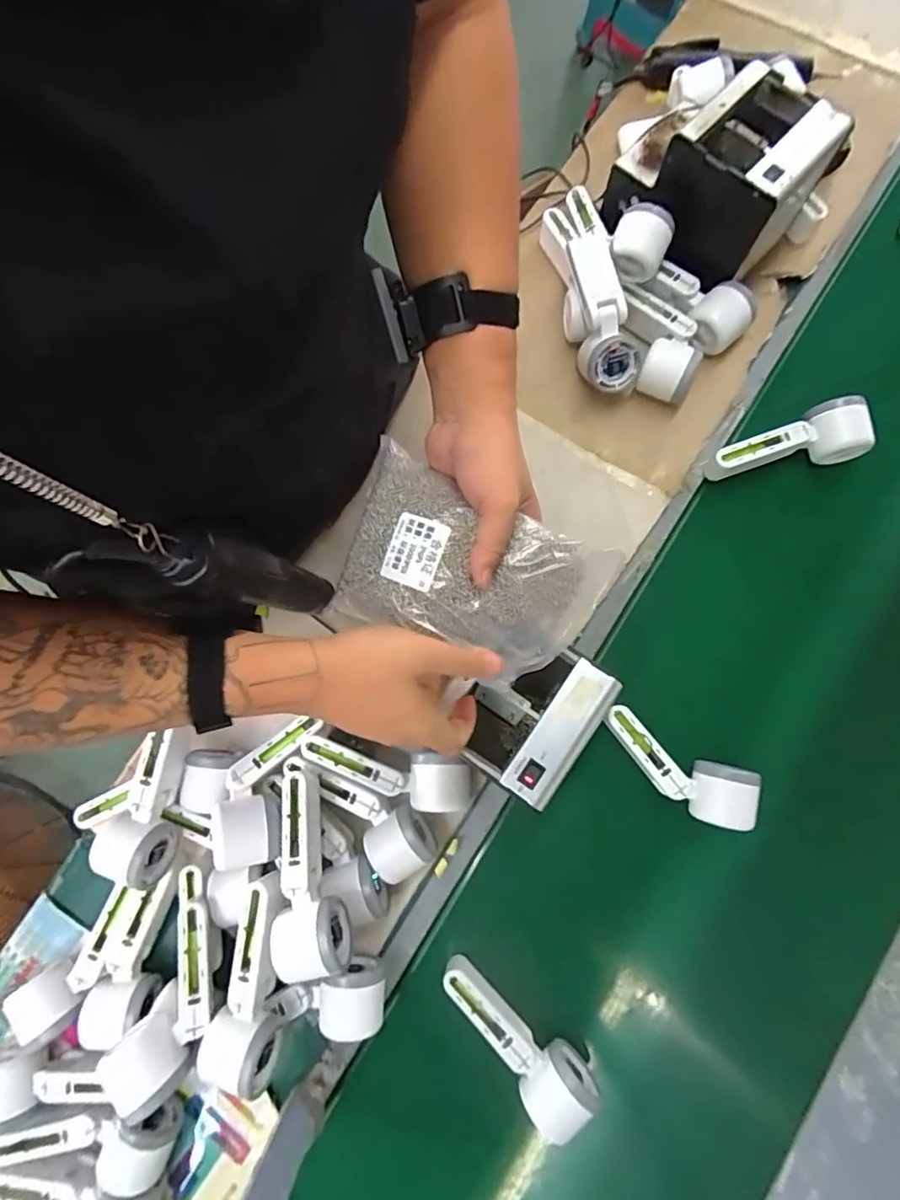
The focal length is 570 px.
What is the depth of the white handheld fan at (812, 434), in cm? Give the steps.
Edge pixels: (704, 466), (873, 424)
True span: about 18.2 cm
Apparent span = sqrt((873 - 704)^2 + (466 - 424)^2) = 174 px
Depth = focal length * true span / apparent span = 570 * 18.2 / 174 = 59.6 cm
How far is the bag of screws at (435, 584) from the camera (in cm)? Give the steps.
Edge pixels: (360, 517), (576, 601)
True span: about 17.6 cm
Apparent span = sqrt((576 - 360)^2 + (601 - 517)^2) = 232 px
Depth = focal length * true span / apparent span = 570 * 17.6 / 232 = 43.2 cm
